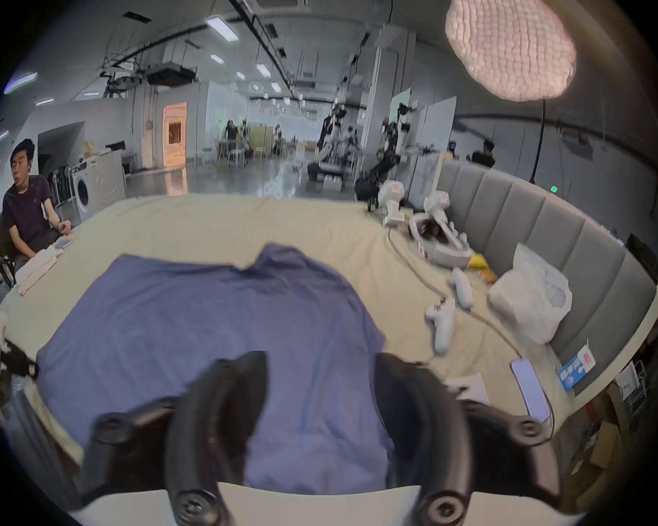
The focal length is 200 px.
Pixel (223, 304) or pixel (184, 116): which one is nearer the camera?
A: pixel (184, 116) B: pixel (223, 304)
B
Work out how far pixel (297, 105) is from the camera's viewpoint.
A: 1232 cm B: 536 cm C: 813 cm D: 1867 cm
B
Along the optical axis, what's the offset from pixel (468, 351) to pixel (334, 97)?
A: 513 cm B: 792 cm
A
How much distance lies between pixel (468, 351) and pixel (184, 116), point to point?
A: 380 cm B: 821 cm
B
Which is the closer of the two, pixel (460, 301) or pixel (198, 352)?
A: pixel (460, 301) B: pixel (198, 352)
B
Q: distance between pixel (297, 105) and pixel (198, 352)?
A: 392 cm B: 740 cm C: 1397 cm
B
